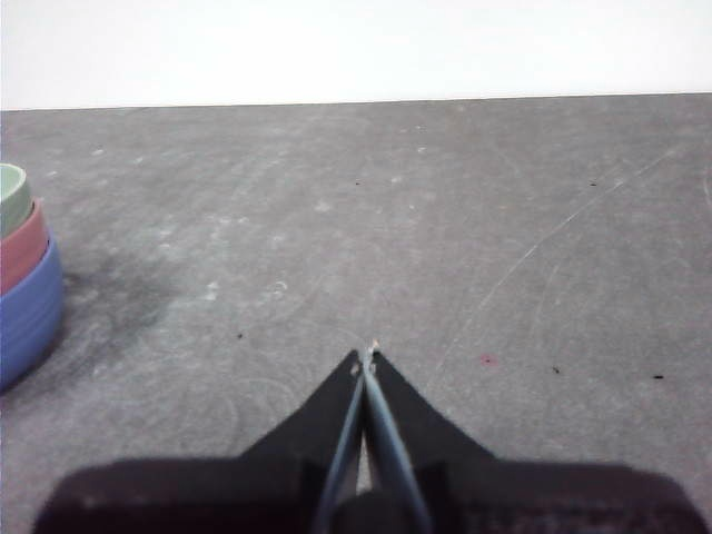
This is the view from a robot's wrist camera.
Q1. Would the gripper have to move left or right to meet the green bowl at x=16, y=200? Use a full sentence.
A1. To center on the green bowl at x=16, y=200, the arm must translate left.

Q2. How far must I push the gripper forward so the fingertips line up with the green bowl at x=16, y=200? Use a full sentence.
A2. The fingertips would draw level with the green bowl at x=16, y=200 after a forward move of 150 mm.

